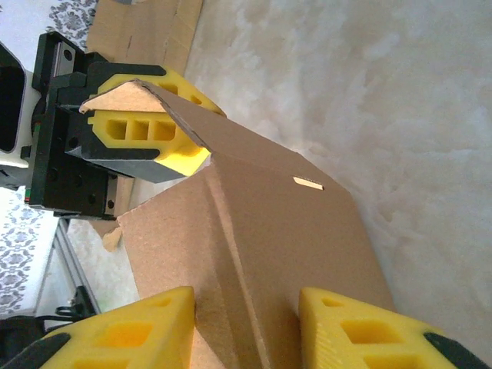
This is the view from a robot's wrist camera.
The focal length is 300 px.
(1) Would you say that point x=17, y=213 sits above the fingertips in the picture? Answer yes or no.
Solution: Yes.
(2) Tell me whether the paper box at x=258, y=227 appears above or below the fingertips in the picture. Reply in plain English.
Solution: The paper box at x=258, y=227 appears above the fingertips in the picture.
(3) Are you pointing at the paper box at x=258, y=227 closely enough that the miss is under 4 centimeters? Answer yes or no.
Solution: yes
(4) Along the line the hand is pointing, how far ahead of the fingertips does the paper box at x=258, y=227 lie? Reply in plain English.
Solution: To be level with the paper box at x=258, y=227, the gripper must still advance 14 millimeters.
